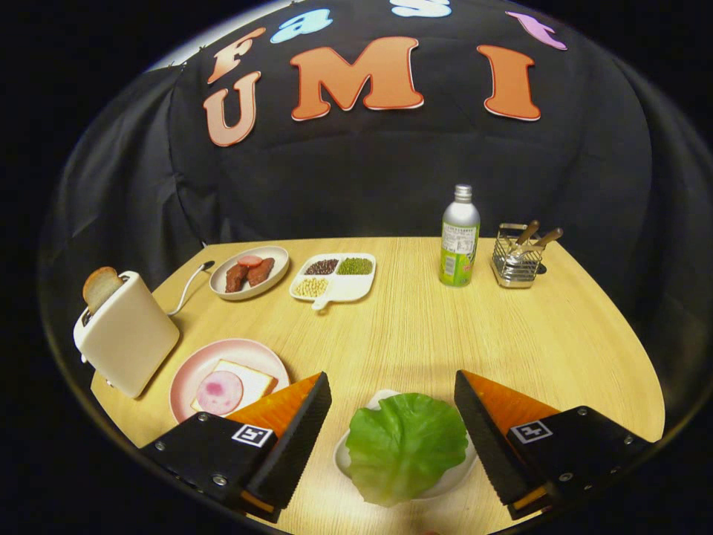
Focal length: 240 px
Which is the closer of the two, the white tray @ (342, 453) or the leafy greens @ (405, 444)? the leafy greens
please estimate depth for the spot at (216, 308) 0.463 m
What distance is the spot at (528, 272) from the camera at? 0.354 m
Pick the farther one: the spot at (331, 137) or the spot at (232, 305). the spot at (331, 137)
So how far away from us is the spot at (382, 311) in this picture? 0.392 m
